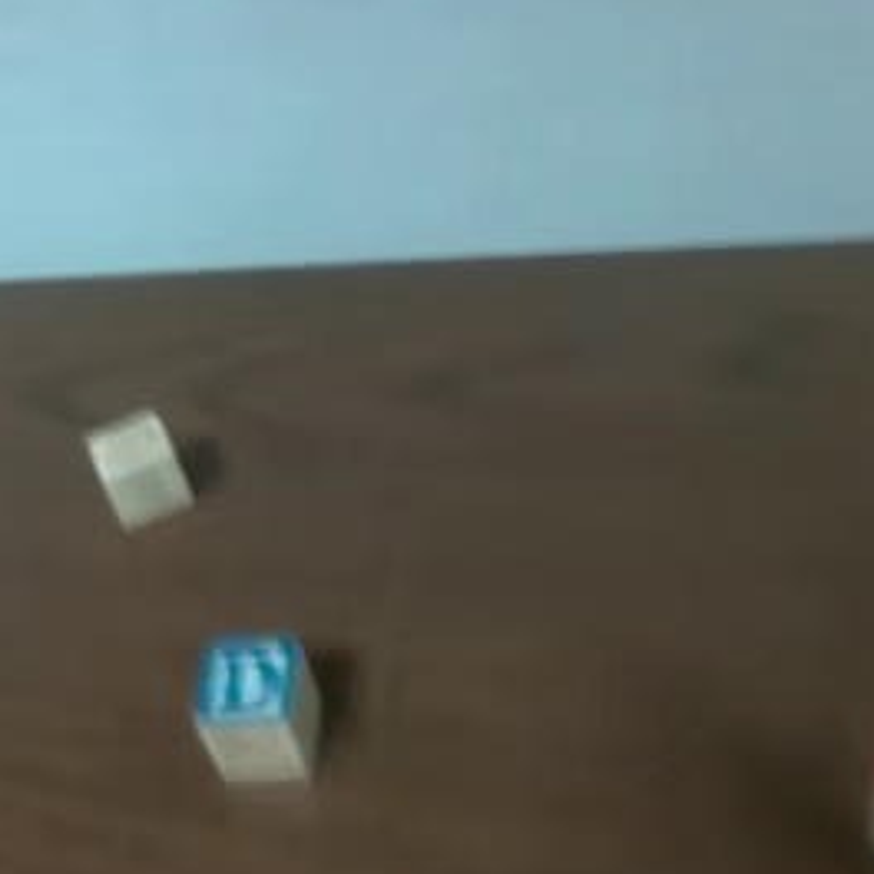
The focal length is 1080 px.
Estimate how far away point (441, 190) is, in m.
0.556
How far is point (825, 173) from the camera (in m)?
0.507
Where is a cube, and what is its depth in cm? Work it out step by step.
Position in the image: (127, 448)
Endpoints: (119, 420), (160, 518)
Apparent span = √((160 - 119)² + (518 - 420)²) = 106 px
Real span ≈ 4.3 cm
Distance from the camera = focal length × real span / apparent span = 1080 × 4.3 / 106 = 43.8 cm
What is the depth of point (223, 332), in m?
0.531
